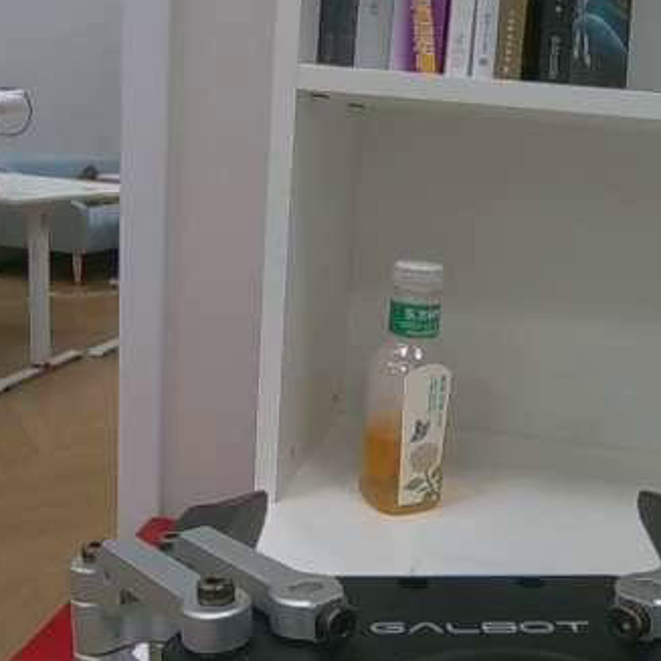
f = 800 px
| the small juice bottle at (407, 385) breadth (inches) | 3 |
| lens-to-small juice bottle at (407, 385) distance (inches) | 24 |
| the small juice bottle at (407, 385) measured length (inches) | 8 |
